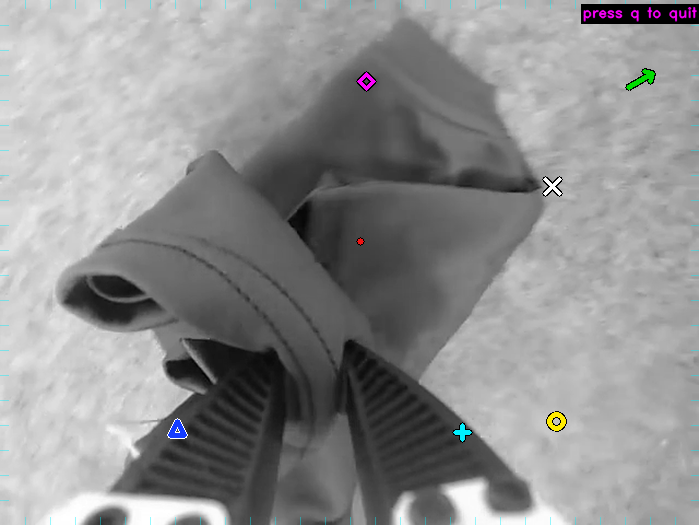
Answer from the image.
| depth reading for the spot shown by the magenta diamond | 21.2 centimeters |
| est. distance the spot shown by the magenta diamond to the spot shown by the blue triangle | 16.7 centimeters |
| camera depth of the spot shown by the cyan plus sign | 9.1 centimeters |
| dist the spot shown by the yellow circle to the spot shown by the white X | 11.1 centimeters |
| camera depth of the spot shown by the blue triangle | 9.1 centimeters |
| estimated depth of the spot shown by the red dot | 20.7 centimeters |
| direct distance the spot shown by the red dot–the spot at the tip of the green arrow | 15.9 centimeters |
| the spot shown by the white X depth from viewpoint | 23.3 centimeters |
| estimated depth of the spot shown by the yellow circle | 23.4 centimeters |
